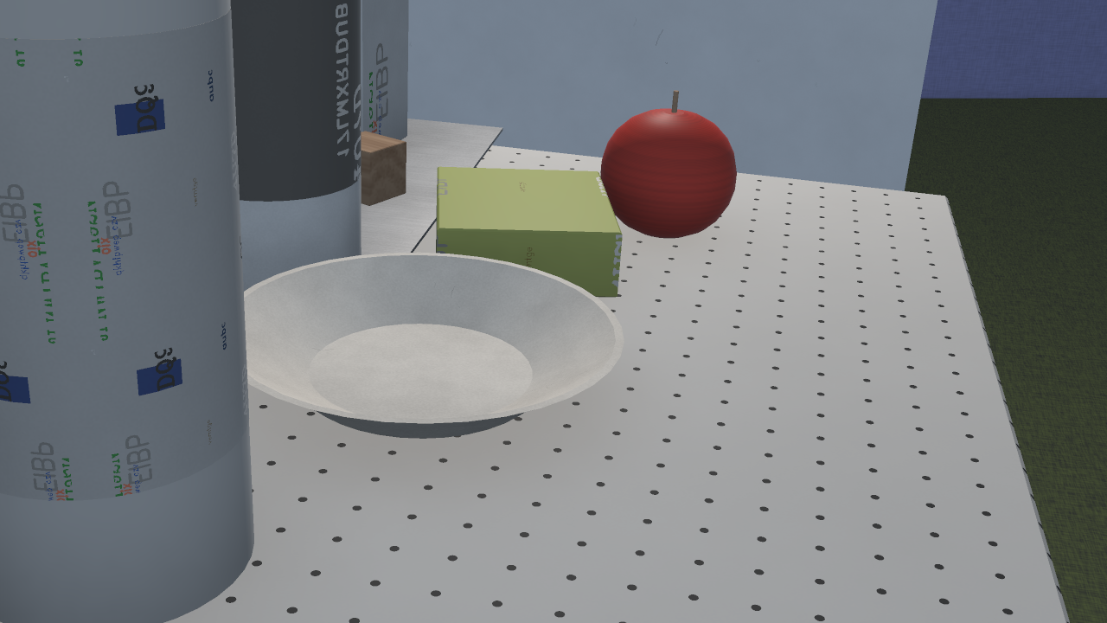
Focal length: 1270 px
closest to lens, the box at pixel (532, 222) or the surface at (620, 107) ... box at pixel (532, 222)
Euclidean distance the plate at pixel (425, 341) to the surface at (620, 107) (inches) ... 23.9
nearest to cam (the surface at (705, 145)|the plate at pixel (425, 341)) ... plate at pixel (425, 341)
